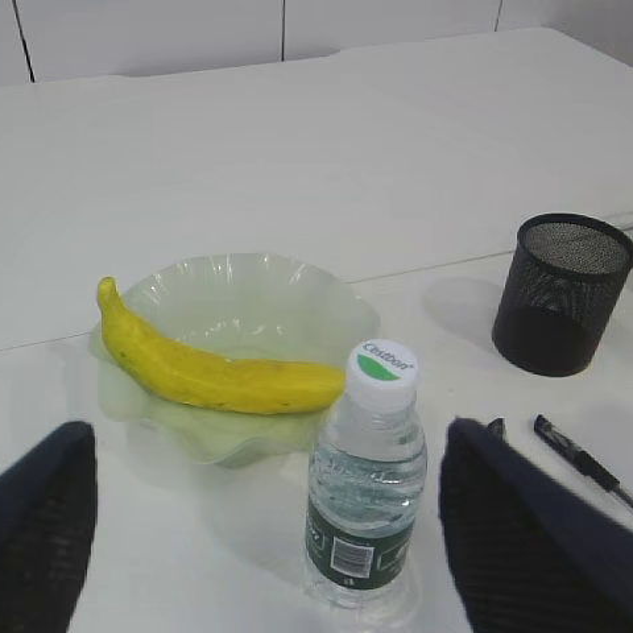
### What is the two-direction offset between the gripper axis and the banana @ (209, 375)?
0.040 m left, 0.155 m down.

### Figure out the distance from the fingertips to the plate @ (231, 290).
About 0.440 m.

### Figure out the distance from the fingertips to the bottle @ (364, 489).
About 0.207 m.

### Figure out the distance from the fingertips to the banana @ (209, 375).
About 0.362 m.

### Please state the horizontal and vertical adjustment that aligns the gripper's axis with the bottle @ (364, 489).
0.048 m right, 0.127 m down.

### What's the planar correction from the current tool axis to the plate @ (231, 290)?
0.028 m left, 0.125 m down.

